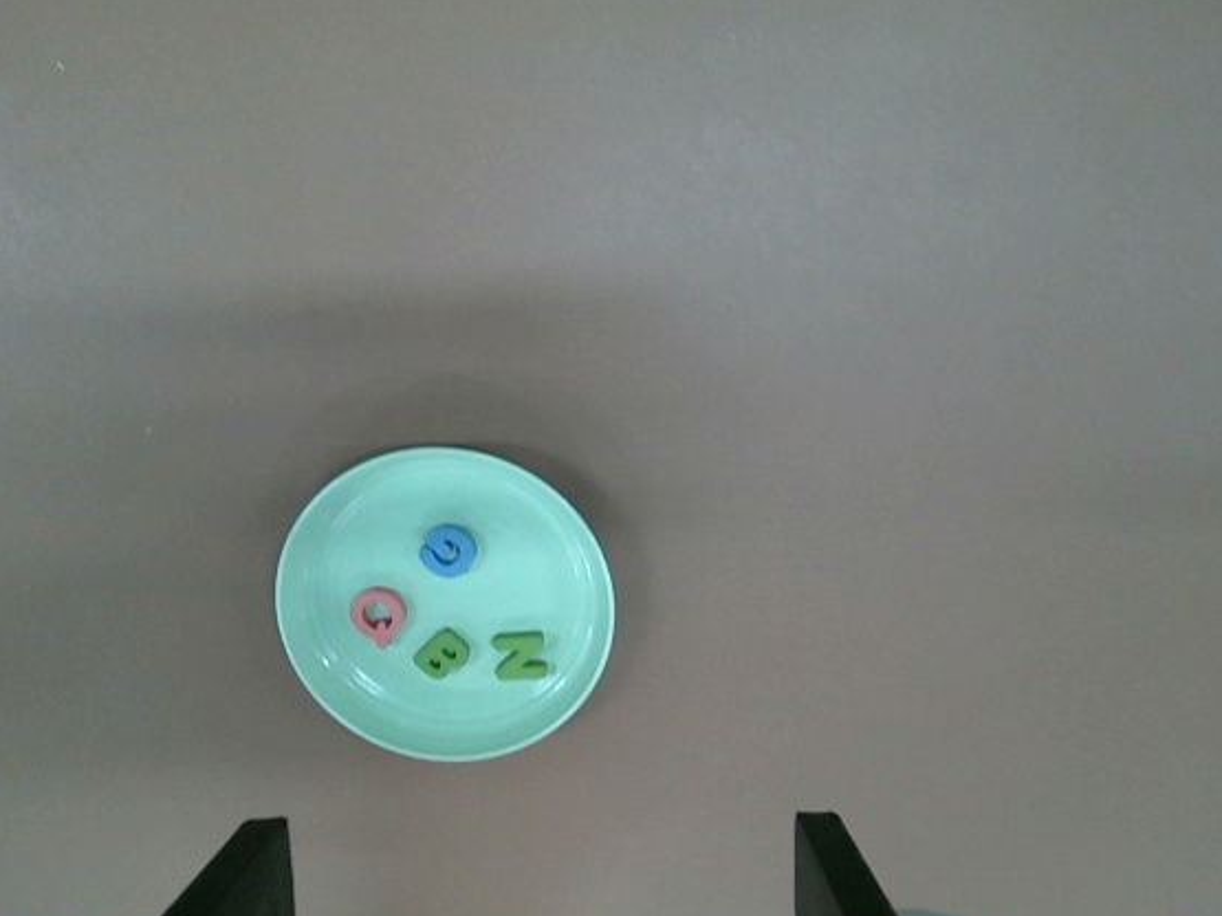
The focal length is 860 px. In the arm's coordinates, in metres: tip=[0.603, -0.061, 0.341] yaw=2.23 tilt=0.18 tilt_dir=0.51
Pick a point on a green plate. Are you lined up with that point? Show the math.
Green plate: at (459, 668)
Spot straight below the gripper: (589, 451)
Error right in the picture ≈ -0.083 m
Error up in the picture ≈ -0.137 m
Picture right, in the arm's axes = (cos(yaw), sin(yaw)) = (cos(2.23), sin(2.23)) = (-0.612, 0.790)
Picture up, in the arm's axes = (-sin(yaw), cos(yaw)) = (-0.790, -0.612)
Move = error right * picture right + error up * picture up = -0.083 * (-0.612, 0.790) + (-0.137) * (-0.790, -0.612) = (0.159, 0.018) m
Target = tip + move = (0.603, -0.061) + (0.159, 0.018) = (0.762, -0.043) m
Length of the move = sqrt(0.159^2 + 0.018^2) = 0.160 m
Lined up (within 0.02 m)? 0.160 >= 0.02, so no
